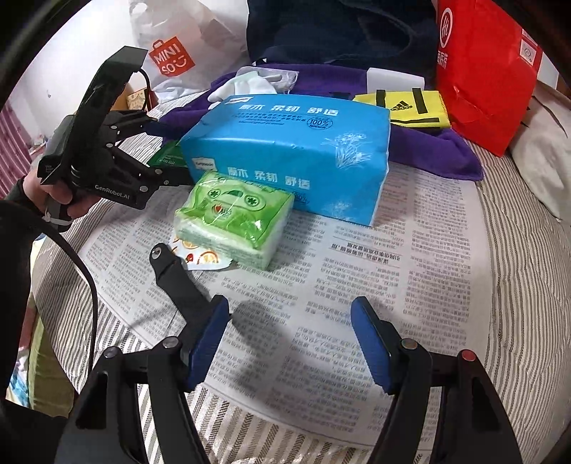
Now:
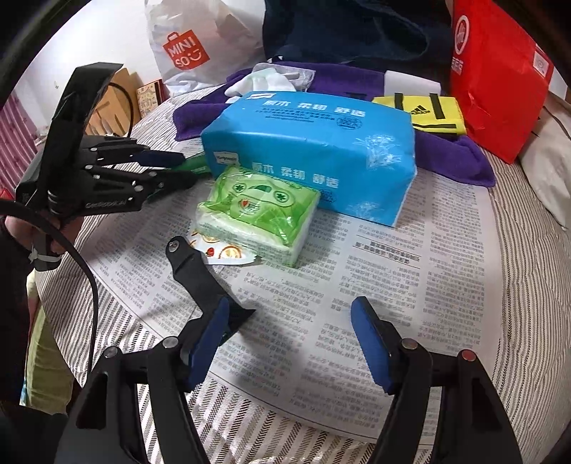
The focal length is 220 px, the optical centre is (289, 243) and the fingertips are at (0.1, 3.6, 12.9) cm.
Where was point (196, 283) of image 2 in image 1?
[177, 288]
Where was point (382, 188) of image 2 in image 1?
[353, 187]
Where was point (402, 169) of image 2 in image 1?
[372, 167]
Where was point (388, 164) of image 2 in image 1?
[357, 162]
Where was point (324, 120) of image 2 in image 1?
[295, 121]
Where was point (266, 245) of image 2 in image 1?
[238, 249]
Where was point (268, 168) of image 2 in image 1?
[243, 172]
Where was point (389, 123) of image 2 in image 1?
[363, 120]
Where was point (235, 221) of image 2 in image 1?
[209, 226]
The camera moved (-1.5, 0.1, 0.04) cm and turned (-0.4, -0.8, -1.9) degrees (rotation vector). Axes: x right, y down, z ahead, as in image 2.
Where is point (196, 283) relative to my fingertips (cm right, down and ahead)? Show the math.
Match in image 1: (177, 288)
Lens distortion: too large to triangulate
Depth by eye ≈ 13.9 cm
Right of the camera ≈ -6.4 cm
Down from the camera ≈ 2.8 cm
From the fingertips = (right, down, depth) − fingertips = (-6.4, 2.8, 13.9) − (0.1, 3.6, 12.9) = (-6.5, -0.8, 1.0) cm
Is that point where the fingertips would close? no
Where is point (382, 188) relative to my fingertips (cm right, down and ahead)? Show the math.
Match in image 1: (353, 187)
Lens distortion: too large to triangulate
Depth by eye ≈ 12.7 cm
Right of the camera ≈ 5.8 cm
Down from the camera ≈ -3.4 cm
From the fingertips = (right, down, depth) − fingertips = (5.8, -3.4, 12.7) − (0.1, 3.6, 12.9) = (5.7, -7.0, -0.2) cm
Is that point where the fingertips would close? no
